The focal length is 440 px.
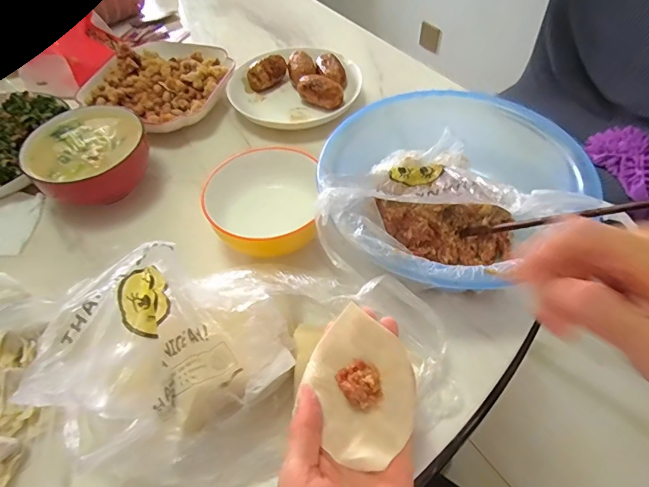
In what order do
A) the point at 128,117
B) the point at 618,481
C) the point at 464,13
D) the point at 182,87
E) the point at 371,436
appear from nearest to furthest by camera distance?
the point at 371,436
the point at 128,117
the point at 182,87
the point at 618,481
the point at 464,13

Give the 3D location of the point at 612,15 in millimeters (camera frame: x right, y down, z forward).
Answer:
(631, -498, 954)

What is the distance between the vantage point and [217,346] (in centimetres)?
29.2

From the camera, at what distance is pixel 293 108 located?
23.07 inches

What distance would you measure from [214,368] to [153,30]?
0.665 meters

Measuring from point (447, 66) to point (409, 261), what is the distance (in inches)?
64.26

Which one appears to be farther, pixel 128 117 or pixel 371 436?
pixel 128 117

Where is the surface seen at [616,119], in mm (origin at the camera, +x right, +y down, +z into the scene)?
(698, -297, 1042)

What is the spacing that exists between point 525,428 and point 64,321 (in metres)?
1.102

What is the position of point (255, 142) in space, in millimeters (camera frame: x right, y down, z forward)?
(-88, -128, 555)

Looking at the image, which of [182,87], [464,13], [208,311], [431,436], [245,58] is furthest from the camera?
[464,13]

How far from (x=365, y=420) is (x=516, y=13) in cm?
169.8

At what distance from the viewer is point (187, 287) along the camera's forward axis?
0.311m

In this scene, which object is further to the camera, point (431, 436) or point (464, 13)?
point (464, 13)

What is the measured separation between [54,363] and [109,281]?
0.195 ft

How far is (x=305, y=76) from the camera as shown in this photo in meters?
0.571

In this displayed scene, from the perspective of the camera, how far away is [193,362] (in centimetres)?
29.6

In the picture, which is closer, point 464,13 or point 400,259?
point 400,259

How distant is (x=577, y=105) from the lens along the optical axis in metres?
1.102

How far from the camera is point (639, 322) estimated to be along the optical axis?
0.632 ft

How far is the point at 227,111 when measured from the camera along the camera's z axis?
0.601 m

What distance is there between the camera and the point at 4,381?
350mm

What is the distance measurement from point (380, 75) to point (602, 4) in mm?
672
